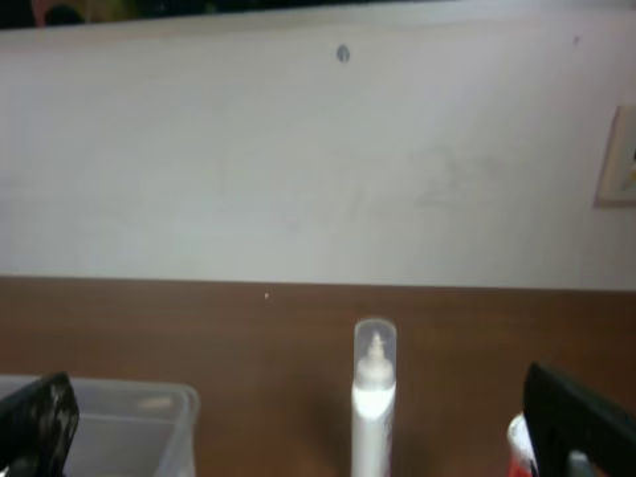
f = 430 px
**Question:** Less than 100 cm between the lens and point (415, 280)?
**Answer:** Yes.

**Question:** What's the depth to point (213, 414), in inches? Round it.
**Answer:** 17 in.

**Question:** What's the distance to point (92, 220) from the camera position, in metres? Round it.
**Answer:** 0.67 m.

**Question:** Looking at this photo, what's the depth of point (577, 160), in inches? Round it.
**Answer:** 23 in.

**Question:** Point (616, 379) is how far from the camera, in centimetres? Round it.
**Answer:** 48 cm.

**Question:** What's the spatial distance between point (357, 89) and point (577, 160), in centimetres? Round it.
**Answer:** 31 cm.

